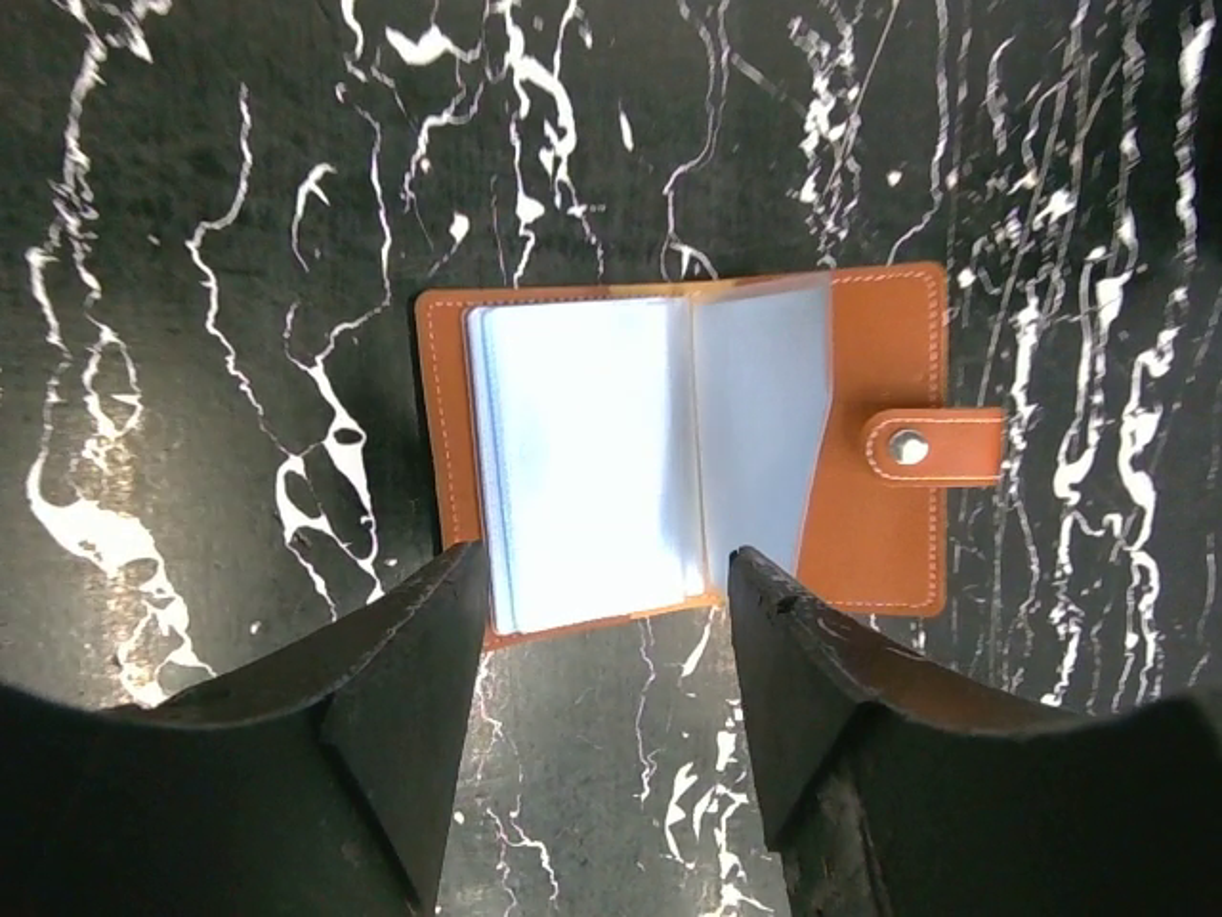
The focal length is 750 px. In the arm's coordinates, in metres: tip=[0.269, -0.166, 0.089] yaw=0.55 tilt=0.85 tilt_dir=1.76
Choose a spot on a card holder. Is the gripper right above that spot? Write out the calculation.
Card holder: pixel (871, 554)
Where the gripper would land: (514, 513)
Gap right in the picture: about 0.100 m
Gap up in the picture: about -0.012 m
Picture right, in the arm's axes = (cos(yaw), sin(yaw)) = (cos(0.55), sin(0.55)) = (0.853, 0.523)
Picture up, in the arm's axes = (-sin(yaw), cos(yaw)) = (-0.523, 0.853)
Move = gap right * picture right + gap up * picture up = 0.100 * (0.853, 0.523) + (-0.012) * (-0.523, 0.853) = (0.092, 0.042) m
Goal = tip + move = (0.269, -0.166) + (0.092, 0.042) = (0.361, -0.124) m
Length of the move = sqrt(0.092^2 + 0.042^2) = 0.101 m
Lined up (within 0.02 m)? 0.101 >= 0.02, so no
